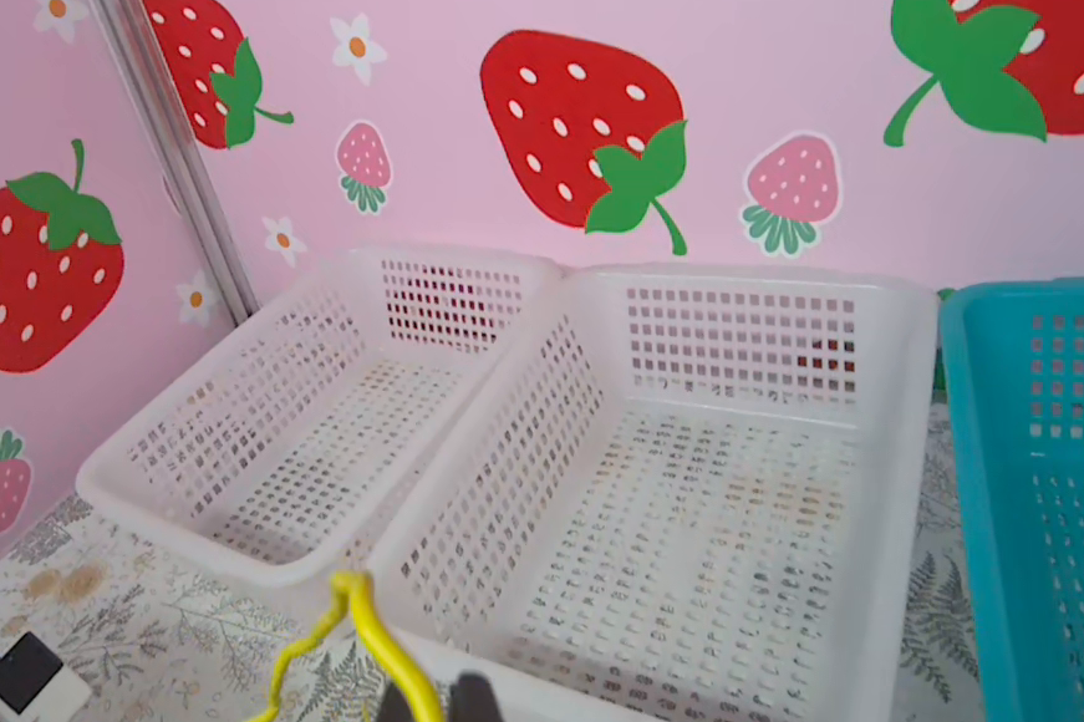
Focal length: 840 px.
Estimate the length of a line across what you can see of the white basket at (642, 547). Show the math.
True size ~ 26.2 cm
Edges: (407, 500), (908, 564)
Apparent size = sqrt((908 - 407)**2 + (564 - 500)**2) = 505 px
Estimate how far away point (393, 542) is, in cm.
47.7
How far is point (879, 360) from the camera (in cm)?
55.7
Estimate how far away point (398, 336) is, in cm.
83.7
